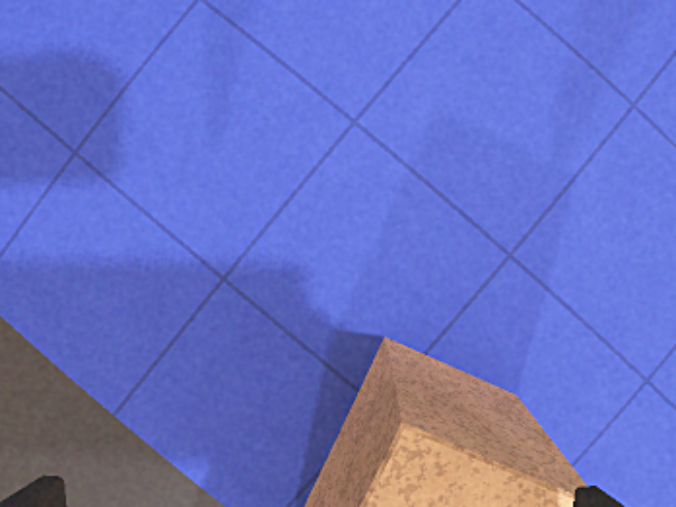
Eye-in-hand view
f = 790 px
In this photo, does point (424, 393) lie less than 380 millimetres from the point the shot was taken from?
Yep

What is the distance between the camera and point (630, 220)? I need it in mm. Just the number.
217

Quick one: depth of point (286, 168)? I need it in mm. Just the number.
218

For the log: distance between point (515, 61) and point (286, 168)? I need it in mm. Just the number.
71

